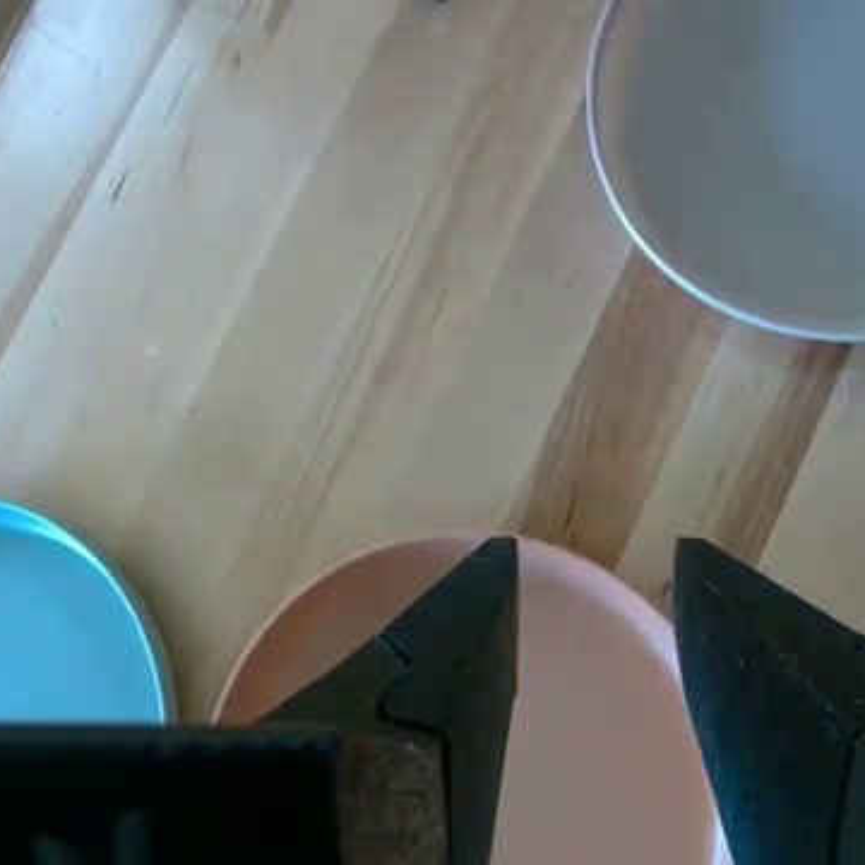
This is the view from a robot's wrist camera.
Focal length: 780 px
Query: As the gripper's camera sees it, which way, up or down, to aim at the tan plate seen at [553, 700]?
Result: down
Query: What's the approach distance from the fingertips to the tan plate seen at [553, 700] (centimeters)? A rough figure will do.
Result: 13 cm
